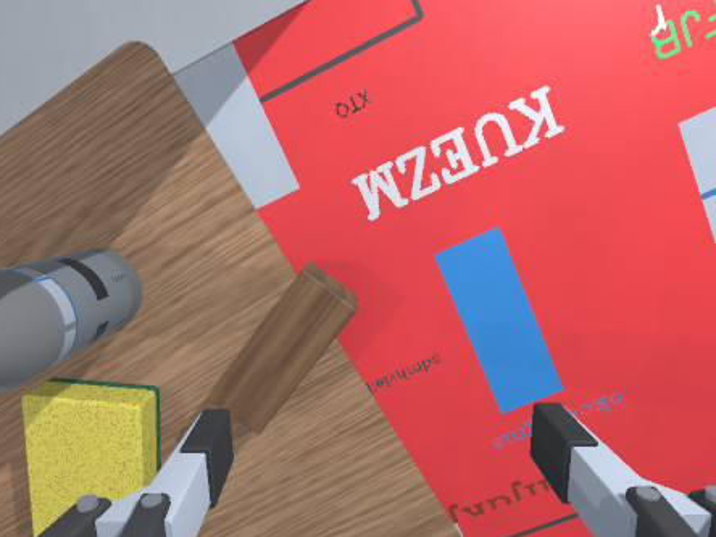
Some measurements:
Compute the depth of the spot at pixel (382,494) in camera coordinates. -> 32.2 cm
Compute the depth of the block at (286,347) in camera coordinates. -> 26.8 cm
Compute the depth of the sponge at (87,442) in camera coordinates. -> 28.4 cm
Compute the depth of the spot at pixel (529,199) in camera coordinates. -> 29.4 cm
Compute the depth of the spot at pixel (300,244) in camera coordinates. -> 29.9 cm
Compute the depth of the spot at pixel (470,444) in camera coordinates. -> 31.8 cm
